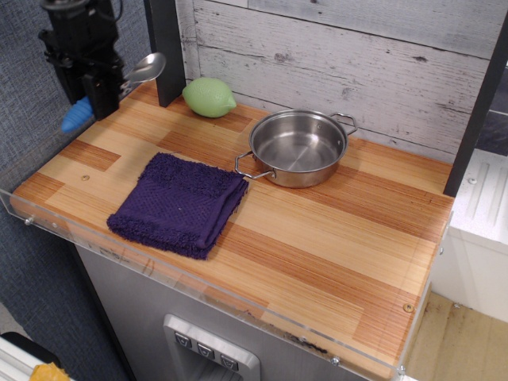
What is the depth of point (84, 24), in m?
0.395
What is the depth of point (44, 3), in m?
0.375
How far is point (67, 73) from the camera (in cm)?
43.3
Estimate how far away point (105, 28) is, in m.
0.415
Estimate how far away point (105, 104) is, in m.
0.444
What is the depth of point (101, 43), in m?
0.417
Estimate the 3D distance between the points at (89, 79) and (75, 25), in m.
0.045
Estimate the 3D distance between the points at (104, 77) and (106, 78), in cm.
0.4
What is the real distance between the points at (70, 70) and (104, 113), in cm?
4.9
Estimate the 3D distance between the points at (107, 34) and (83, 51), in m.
0.028
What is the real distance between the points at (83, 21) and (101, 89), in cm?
5.7
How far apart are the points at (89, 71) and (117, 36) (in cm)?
4.1
